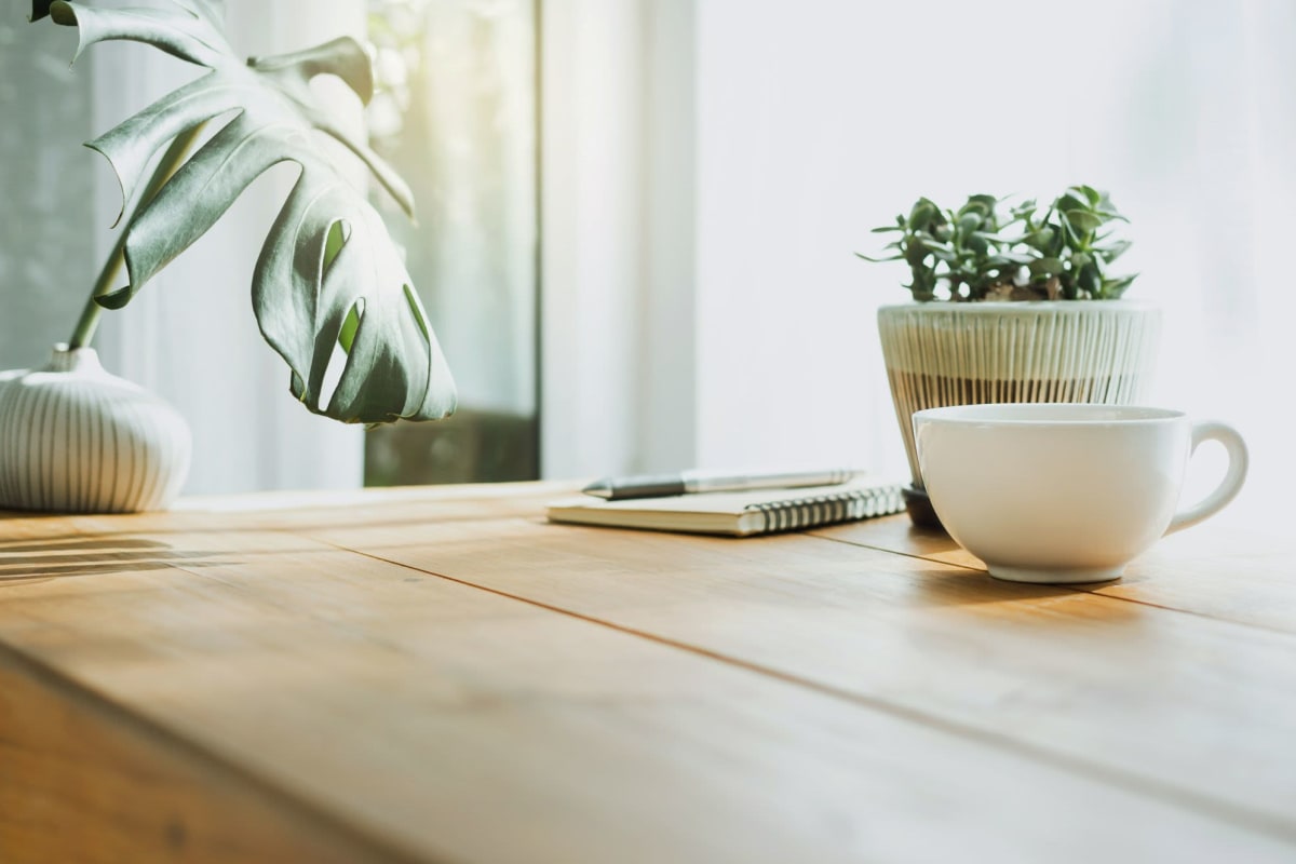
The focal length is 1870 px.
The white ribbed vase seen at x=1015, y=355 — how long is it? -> 5 inches
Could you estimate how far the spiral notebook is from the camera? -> 34 inches
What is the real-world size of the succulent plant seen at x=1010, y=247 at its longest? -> 5 inches
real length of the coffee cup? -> 5 inches
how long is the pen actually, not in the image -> 6 inches
